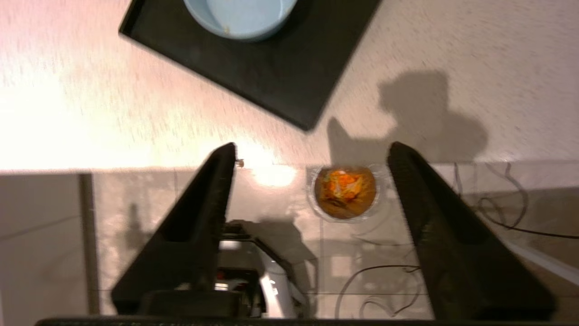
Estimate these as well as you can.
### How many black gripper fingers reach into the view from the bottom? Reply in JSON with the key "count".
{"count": 2}

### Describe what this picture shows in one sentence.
A wrist camera looks down past a gripper at the edge of a pale tabletop holding a light blue dish on a black tray, with a lined bin containing something orange and some cables on the tiled floor below.

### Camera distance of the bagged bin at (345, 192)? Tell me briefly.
109.7 centimeters, roughly.

